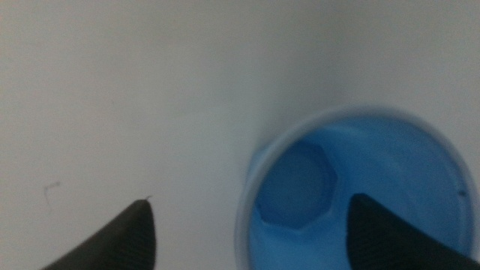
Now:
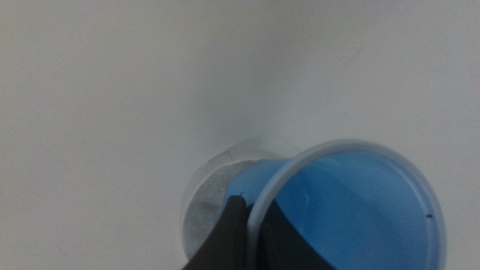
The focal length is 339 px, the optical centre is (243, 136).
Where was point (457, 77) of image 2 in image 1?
out of view
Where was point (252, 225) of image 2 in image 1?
on the gripper
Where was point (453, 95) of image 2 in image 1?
out of view
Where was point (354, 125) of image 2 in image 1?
out of view
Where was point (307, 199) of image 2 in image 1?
moved
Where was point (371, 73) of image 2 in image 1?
out of view
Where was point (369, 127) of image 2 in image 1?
out of view
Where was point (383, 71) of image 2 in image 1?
out of view
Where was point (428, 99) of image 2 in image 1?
out of view
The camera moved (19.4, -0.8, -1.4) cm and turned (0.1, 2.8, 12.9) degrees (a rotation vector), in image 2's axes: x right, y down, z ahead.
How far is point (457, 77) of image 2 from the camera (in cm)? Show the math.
In image 1: out of view, so can't triangulate
Depth by eye: about 23.7 cm
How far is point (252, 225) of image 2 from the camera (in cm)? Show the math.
In image 1: it moves with the camera, so can't triangulate
Depth by eye: about 9.7 cm
